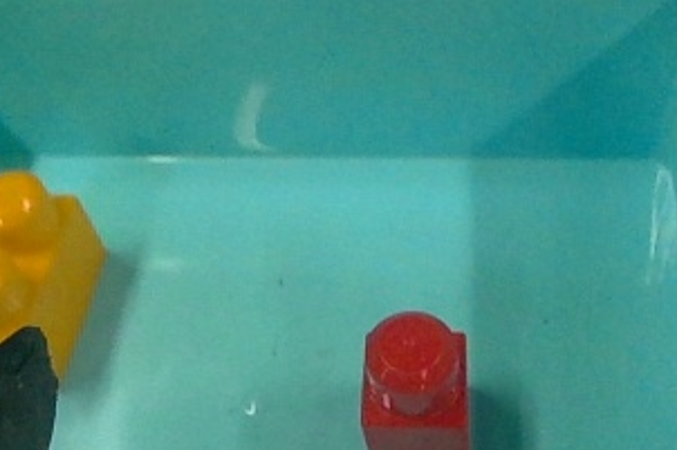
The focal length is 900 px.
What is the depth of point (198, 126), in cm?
35.6
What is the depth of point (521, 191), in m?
0.341
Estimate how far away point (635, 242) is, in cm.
32.3
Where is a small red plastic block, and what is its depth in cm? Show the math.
Position in the image: (418, 366)
Endpoints: (362, 392), (467, 392)
Size in the image = 467 - 362 = 105 px
Physical size: about 3.0 cm
Distance from the camera = focal length * physical size / size in the image = 900 * 3.0 / 105 = 25.7 cm
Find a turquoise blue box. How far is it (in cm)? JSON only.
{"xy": [541, 146], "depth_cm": 34.4}
